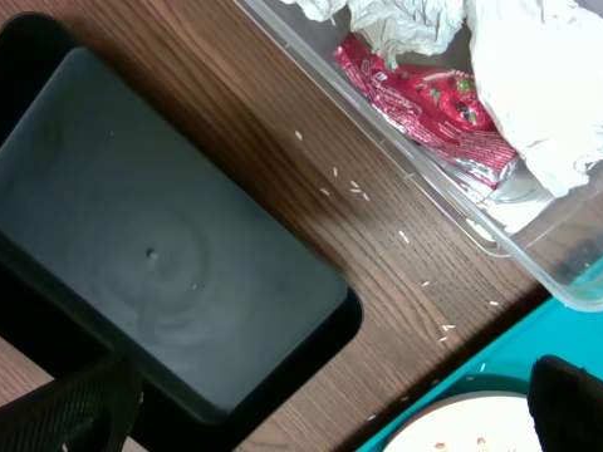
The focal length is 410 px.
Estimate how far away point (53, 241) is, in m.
0.295
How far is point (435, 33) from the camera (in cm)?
23.8
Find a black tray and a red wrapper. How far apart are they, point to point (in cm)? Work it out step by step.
Black tray: at (35, 324), depth ≈ 29.4 cm
Red wrapper: at (423, 98), depth ≈ 23.5 cm
Offset across the image ≈ 30.6 cm
Depth offset = 29.4 - 23.5 = 5.9 cm
Total distance = √(offset across the image² + depth offset²) = √(30.6² + 5.9²) = 31.2 cm
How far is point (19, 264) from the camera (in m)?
0.299
